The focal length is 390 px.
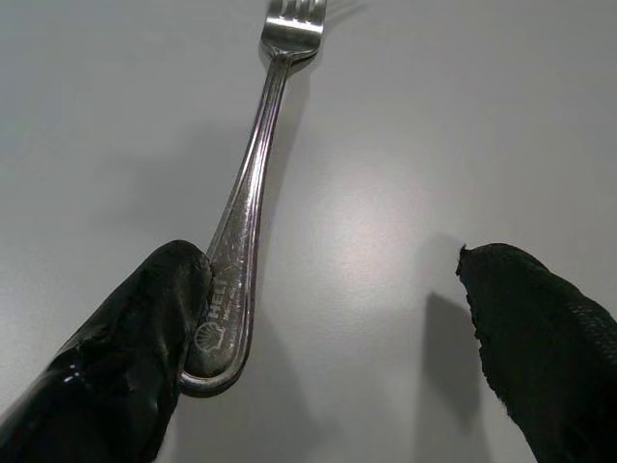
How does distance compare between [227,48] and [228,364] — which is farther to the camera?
[227,48]

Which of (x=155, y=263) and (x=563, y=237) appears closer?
(x=155, y=263)

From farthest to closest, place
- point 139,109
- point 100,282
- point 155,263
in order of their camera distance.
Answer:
point 139,109 → point 100,282 → point 155,263

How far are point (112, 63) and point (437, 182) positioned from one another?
11.5 centimetres

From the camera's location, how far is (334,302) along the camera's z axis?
0.109m

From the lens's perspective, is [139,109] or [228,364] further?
[139,109]

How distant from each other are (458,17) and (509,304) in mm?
128

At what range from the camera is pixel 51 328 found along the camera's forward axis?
0.322 ft

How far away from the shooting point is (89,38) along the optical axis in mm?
137

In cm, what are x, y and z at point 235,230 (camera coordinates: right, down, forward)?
(-1.9, 0.0, 10.6)

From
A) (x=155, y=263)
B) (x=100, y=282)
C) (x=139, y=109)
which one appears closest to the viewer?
(x=155, y=263)

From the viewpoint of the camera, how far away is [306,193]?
120mm

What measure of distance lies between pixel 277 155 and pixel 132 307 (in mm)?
70

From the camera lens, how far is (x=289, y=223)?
0.378 feet

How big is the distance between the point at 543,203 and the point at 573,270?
0.074 ft

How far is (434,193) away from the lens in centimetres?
12.5

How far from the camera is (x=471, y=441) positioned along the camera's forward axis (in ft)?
0.323

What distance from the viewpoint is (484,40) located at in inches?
6.06

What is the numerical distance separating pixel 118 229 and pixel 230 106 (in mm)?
52

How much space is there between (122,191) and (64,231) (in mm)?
18

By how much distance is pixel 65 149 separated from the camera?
12.0cm

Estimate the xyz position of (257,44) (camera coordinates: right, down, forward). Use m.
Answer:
(-0.017, -0.065, 0.141)

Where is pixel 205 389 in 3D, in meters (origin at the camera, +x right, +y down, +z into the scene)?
(-0.023, 0.036, 0.090)
